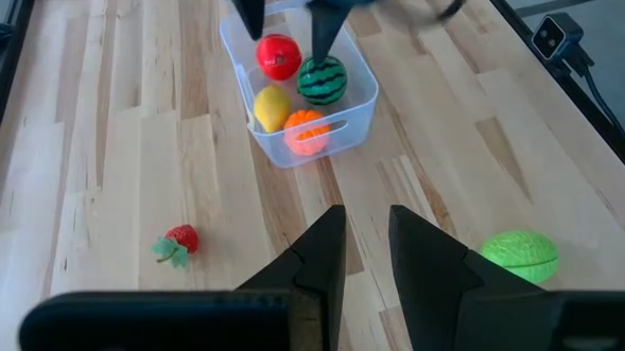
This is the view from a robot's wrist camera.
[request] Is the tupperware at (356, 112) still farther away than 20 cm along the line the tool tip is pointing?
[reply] yes
